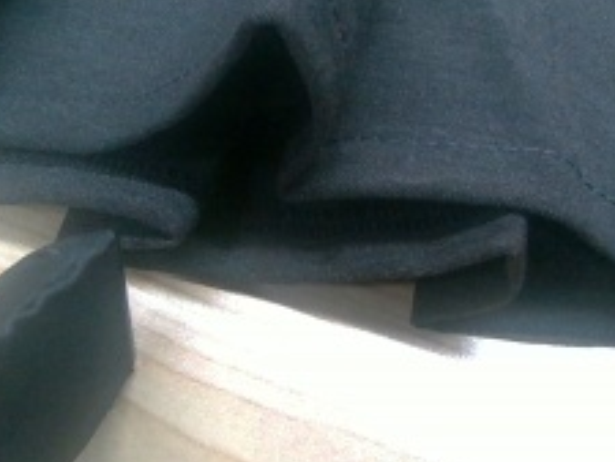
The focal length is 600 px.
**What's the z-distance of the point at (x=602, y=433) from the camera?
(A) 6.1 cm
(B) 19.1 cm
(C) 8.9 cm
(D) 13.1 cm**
C

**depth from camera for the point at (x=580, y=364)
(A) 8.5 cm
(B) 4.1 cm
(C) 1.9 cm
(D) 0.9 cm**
A

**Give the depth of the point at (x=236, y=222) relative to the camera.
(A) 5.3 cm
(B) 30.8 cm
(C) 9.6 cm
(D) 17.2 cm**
C

